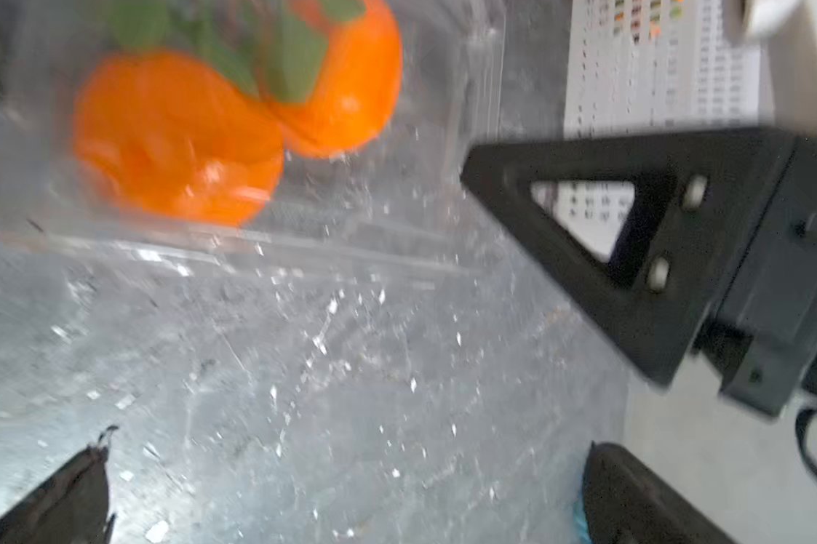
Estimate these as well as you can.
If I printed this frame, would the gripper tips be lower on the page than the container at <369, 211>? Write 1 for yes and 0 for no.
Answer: 1
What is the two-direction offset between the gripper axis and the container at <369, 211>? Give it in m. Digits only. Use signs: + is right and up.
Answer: (0.011, -0.033)
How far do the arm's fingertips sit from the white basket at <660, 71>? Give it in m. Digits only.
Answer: 0.363
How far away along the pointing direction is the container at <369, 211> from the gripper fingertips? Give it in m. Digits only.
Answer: 0.171
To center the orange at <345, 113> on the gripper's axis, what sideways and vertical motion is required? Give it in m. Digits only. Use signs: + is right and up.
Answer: (-0.001, 0.040)
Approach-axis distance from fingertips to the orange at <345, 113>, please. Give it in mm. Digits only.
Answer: 95
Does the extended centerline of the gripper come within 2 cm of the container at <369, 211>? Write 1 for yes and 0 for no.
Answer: 0
